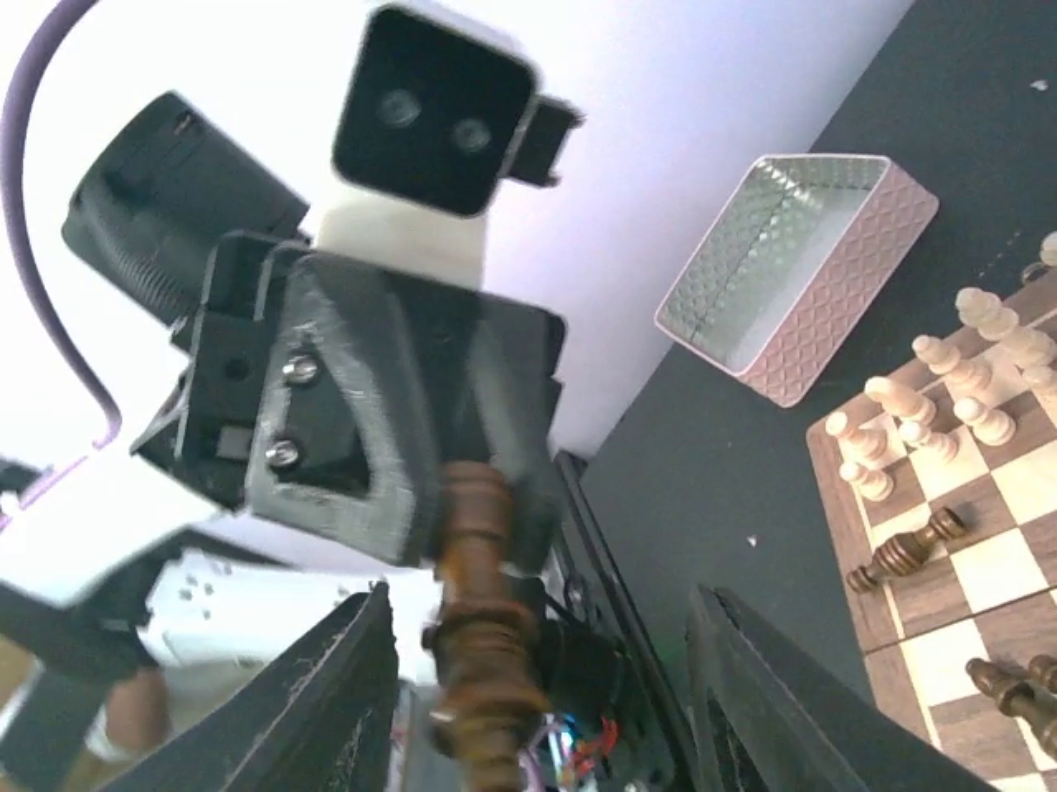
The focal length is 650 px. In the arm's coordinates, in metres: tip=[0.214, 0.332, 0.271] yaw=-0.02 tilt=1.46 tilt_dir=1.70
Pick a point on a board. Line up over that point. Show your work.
Board: pixel (981, 601)
Going straight down, the gripper lands at: (540, 622)
Error right in the picture ~ -0.010 m (as if seen from straight overhead; perspective puts the point's pixel right of the landing spot)
Error up in the picture ~ 0.111 m
Picture right, in the arm's axes = (cos(yaw), sin(yaw)) = (cos(-0.02), sin(-0.02)) = (1.000, -0.020)
Picture up, in the arm's axes = (-sin(yaw), cos(yaw)) = (0.020, 1.000)
Move = error right * picture right + error up * picture up = -0.010 * (1.000, -0.020) + 0.111 * (0.020, 1.000) = (-0.008, 0.111) m
New position = tip + move = (0.214, 0.332) + (-0.008, 0.111) = (0.206, 0.443) m
Distance to move = sqrt((-0.008)**2 + 0.111**2) = 0.111 m
Lined up already (within 0.02 m)? 0.111 >= 0.02, so no
